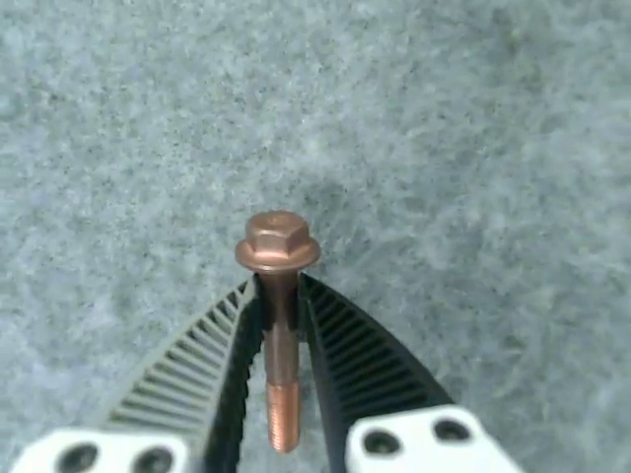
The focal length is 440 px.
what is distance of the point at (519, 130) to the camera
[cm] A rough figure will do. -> ~13 cm
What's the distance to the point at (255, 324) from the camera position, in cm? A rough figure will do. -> ~12 cm
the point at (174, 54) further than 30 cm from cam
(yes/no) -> no
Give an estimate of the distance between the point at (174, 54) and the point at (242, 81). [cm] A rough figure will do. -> ~2 cm
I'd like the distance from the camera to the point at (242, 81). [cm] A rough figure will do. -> ~13 cm
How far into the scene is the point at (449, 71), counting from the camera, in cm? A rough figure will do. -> ~13 cm
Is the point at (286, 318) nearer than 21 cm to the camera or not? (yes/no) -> yes
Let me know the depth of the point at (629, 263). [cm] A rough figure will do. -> ~14 cm
